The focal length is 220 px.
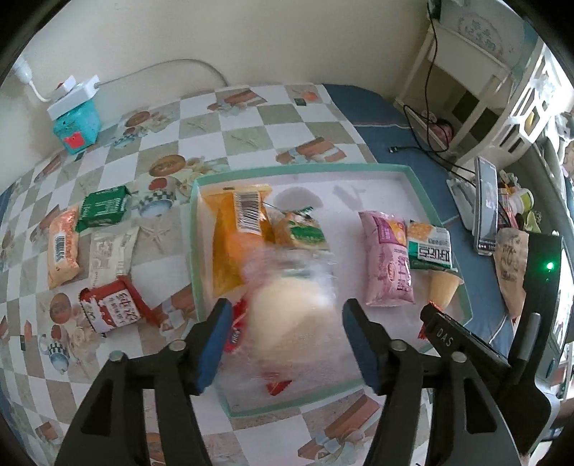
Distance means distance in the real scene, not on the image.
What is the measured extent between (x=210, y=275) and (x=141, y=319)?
8.9cm

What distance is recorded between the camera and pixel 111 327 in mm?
149

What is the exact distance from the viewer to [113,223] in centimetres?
20.7

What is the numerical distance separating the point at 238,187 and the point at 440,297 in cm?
25.8

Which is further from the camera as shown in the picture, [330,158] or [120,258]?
[330,158]

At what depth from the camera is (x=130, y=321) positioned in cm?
15.6

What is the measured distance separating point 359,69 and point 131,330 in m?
0.642

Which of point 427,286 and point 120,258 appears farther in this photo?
point 427,286

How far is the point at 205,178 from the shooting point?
0.216m

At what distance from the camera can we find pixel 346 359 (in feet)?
0.622

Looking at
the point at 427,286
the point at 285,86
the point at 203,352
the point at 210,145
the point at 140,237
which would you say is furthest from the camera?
the point at 285,86

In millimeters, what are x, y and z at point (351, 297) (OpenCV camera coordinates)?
(67, 52, 215)

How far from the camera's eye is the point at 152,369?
2.38 inches

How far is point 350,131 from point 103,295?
40.6cm

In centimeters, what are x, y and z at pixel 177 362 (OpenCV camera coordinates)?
(-3.8, 4.0, 6.2)

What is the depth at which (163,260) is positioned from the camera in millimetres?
205

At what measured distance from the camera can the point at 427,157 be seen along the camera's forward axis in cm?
34.8
